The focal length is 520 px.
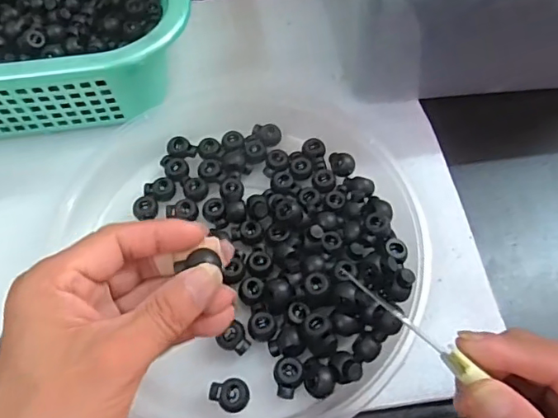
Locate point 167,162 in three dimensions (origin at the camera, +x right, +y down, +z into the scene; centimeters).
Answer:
(-8.2, -3.6, 38.5)

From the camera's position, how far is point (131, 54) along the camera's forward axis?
32.0cm

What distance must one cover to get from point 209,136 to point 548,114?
0.292 meters

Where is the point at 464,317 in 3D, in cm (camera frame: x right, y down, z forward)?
(11.9, 6.7, 34.7)

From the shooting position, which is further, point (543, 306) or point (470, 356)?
point (543, 306)

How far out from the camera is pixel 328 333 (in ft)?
1.043

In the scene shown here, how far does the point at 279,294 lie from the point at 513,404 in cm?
14.2

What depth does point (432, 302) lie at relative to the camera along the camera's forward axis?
0.352m

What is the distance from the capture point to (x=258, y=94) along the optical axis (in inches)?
16.88

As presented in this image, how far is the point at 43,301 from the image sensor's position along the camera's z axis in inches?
8.91

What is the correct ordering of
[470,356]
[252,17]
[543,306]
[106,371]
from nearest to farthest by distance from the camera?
1. [106,371]
2. [470,356]
3. [543,306]
4. [252,17]

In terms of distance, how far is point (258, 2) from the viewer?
19.25 inches

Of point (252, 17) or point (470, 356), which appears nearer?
point (470, 356)

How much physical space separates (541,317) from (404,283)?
11.1 cm

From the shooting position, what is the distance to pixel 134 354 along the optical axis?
227mm

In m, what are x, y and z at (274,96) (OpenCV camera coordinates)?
(-0.004, -0.096, 0.428)

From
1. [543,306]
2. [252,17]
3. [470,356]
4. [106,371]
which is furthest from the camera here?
[252,17]

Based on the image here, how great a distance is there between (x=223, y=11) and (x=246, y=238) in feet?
0.809

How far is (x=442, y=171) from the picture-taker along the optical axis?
391mm

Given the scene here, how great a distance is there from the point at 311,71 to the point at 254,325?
0.221m

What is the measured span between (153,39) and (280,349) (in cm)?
20.9

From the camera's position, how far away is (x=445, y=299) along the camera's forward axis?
13.91 inches
